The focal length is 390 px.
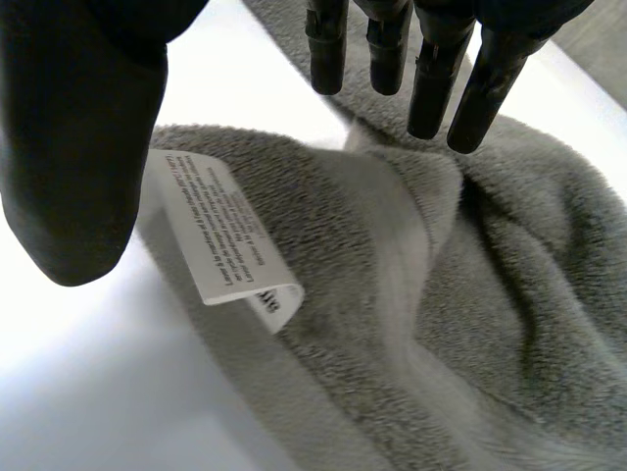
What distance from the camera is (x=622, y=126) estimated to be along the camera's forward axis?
21.76 inches

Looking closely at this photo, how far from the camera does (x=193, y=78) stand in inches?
10.05

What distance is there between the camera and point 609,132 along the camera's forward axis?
0.517m

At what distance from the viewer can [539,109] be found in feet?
1.513

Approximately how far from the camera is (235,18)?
0.953 feet

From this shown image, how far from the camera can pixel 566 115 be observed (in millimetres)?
488
